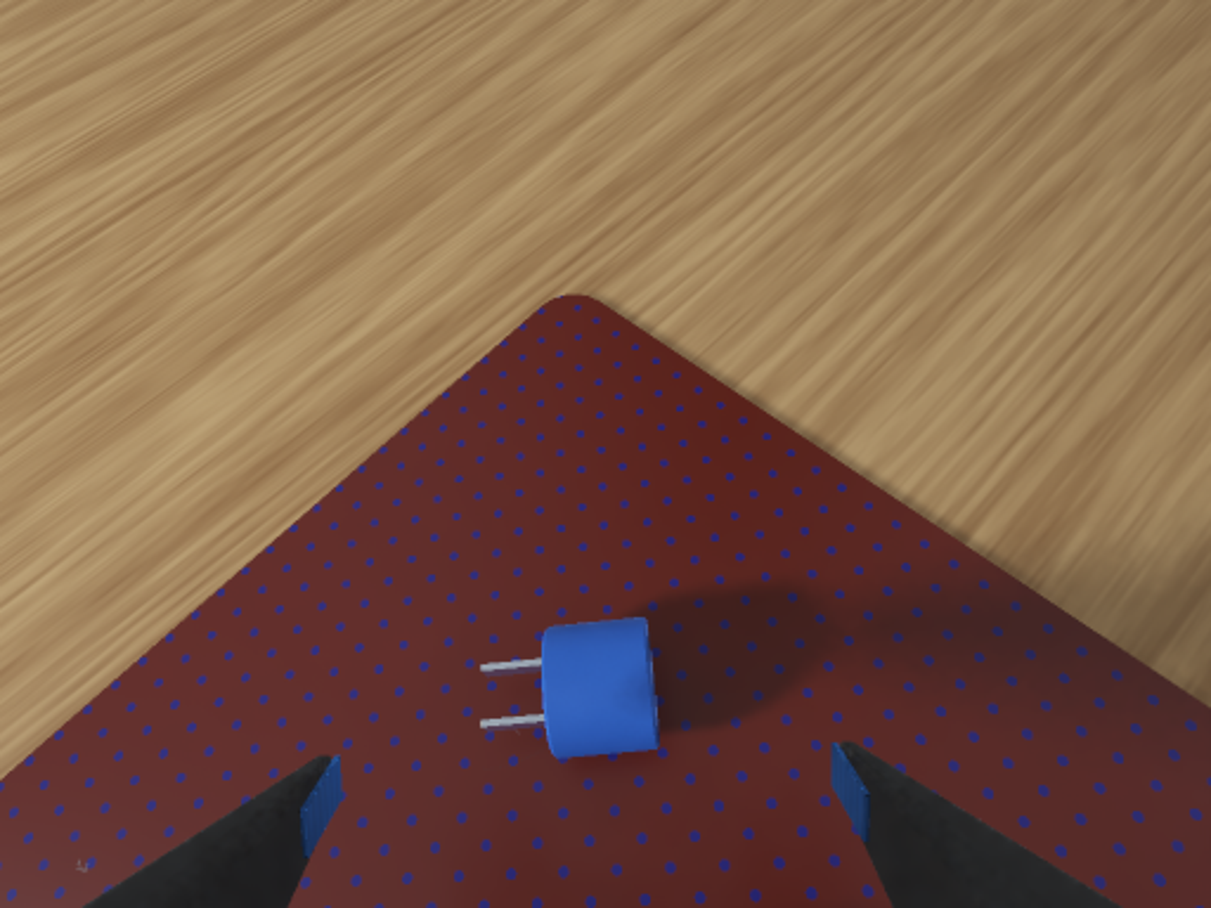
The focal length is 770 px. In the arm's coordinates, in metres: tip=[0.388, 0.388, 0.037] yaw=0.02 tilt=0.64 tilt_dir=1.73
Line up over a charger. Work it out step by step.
Charger: at (590, 689)
Spot straight below the gripper: (615, 798)
Error right in the picture ≈ -0.003 m
Error up in the picture ≈ 0.020 m
Picture right, in the arm's axes = (cos(yaw), sin(yaw)) = (cos(0.02), sin(0.02)) = (1.000, 0.020)
Picture up, in the arm's axes = (-sin(yaw), cos(yaw)) = (-0.020, 1.000)
Move = error right * picture right + error up * picture up = -0.003 * (1.000, 0.020) + 0.020 * (-0.020, 1.000) = (-0.003, 0.020) m
New position = tip + move = (0.388, 0.388) + (-0.003, 0.020) = (0.385, 0.408) m
Distance to move = sqrt((-0.003)^2 + 0.020^2) = 0.02022 m
Lined up before the move (within 0.02 m)? 0.02022 >= 0.02, so no
